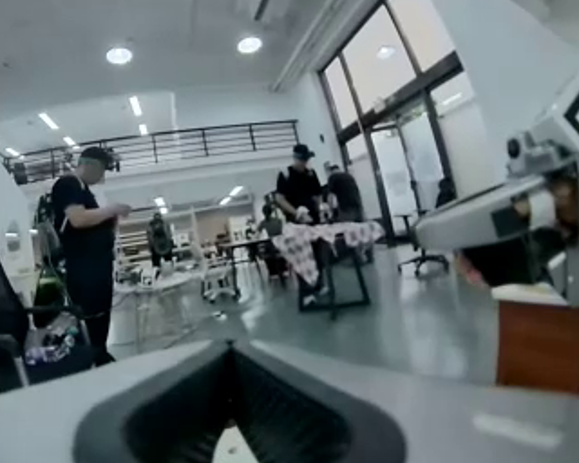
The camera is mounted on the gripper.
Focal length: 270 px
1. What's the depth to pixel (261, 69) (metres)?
approximately 6.687 metres
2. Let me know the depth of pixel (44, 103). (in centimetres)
approximately 468.9 centimetres
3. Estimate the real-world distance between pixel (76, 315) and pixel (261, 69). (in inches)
approximately 292.9 inches
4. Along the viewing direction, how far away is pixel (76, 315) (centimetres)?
approximately 105.3 centimetres
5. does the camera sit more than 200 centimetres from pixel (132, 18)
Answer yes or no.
yes
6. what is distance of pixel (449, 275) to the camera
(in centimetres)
approximately 314.8 centimetres
